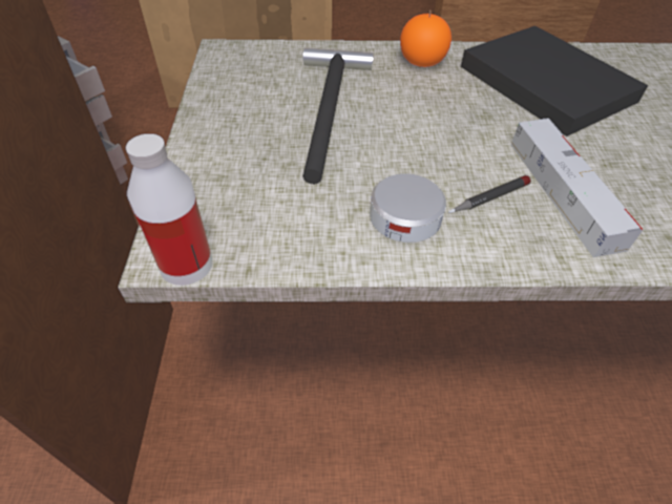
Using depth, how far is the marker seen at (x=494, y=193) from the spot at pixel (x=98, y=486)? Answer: Approximately 98.5 centimeters.
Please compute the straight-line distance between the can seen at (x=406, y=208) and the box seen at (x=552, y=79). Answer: Approximately 37.0 centimeters.
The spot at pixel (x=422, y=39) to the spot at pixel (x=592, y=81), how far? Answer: Approximately 25.8 centimeters.
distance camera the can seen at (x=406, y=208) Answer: Approximately 53.6 centimeters.
